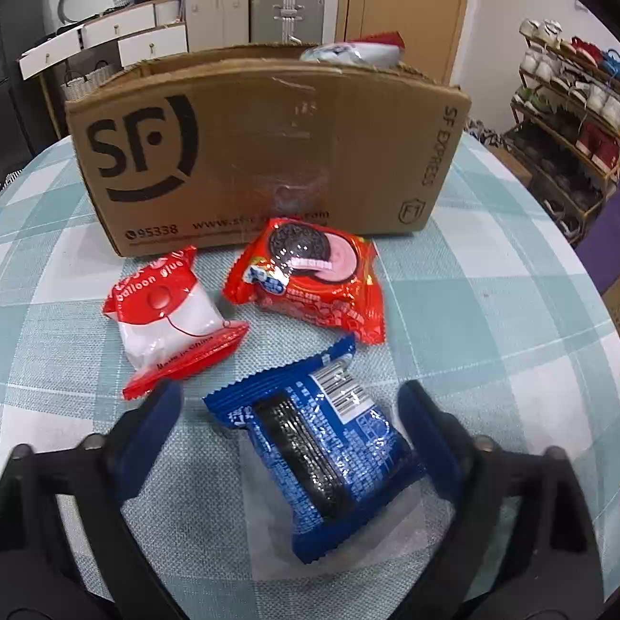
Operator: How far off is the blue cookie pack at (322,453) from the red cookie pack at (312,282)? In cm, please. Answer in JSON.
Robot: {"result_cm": 8.8}
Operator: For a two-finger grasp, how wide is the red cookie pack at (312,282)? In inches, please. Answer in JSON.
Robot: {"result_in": 2.3}
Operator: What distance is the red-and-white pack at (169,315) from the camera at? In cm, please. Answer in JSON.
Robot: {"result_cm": 14.4}
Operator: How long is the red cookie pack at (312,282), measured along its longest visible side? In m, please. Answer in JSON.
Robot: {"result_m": 0.087}
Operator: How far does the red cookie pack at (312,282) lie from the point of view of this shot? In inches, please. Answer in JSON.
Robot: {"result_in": 6.2}
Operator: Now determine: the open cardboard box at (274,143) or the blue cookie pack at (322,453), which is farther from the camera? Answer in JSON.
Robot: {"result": "open cardboard box"}
